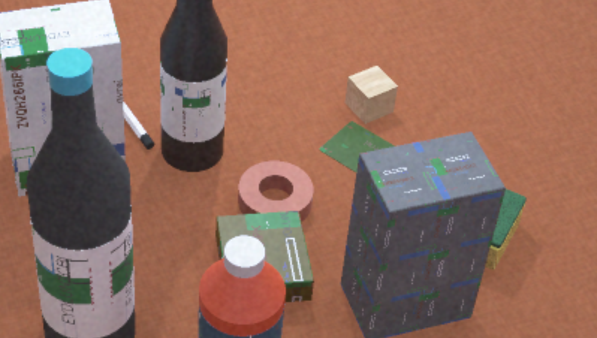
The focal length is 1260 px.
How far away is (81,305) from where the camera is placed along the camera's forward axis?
0.971 metres

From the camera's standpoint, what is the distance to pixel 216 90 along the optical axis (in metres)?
1.127

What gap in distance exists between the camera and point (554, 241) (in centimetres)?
116.3

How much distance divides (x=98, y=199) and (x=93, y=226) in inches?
0.91

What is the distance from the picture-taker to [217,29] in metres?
1.092

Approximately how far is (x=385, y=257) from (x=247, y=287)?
0.388 ft

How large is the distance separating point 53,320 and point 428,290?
0.999 ft

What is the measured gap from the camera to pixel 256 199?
114.7 cm

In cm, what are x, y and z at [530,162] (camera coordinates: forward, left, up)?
(123.1, -22.3, 0.7)

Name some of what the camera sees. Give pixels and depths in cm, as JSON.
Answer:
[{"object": "bottle", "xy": [81, 225], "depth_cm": 90.4}]

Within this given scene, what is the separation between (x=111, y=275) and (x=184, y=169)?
0.808 ft

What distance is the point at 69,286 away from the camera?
95.5cm

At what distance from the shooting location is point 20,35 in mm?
1053

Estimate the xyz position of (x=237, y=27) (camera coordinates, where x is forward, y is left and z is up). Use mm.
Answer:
(1341, 65, 151)

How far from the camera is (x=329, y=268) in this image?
1123 mm
